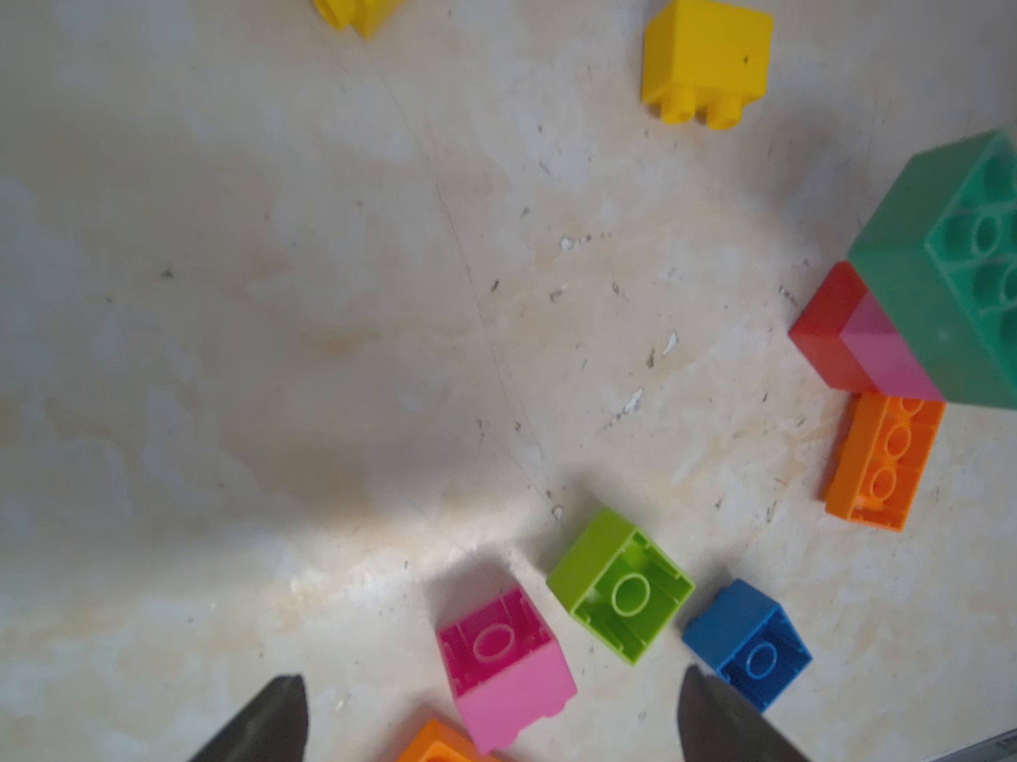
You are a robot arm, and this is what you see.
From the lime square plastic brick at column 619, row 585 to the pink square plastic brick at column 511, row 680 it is 4.5 centimeters.
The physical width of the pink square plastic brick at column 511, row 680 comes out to 3.1 centimeters.
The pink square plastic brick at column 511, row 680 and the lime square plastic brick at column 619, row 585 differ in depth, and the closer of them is the pink square plastic brick.
